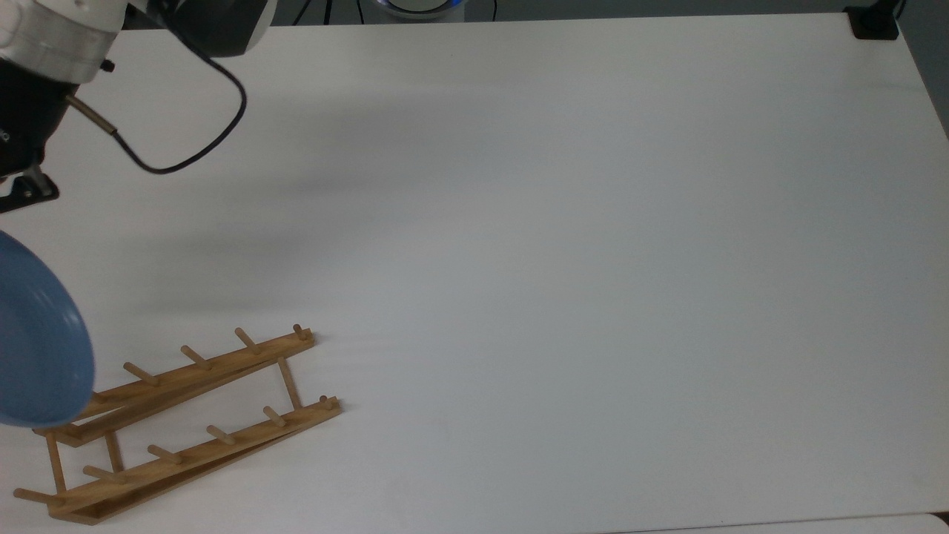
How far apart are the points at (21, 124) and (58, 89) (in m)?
0.041
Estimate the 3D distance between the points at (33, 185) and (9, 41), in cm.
11.5
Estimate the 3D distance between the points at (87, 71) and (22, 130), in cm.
6.6
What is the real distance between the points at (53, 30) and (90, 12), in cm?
2.8
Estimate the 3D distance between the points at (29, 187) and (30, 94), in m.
0.076
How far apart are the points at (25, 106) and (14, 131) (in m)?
0.023
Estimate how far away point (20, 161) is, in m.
0.515
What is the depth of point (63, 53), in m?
0.477
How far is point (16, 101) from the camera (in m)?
0.486
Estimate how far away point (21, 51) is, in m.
0.464
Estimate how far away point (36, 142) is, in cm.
51.8
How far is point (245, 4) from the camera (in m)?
0.553
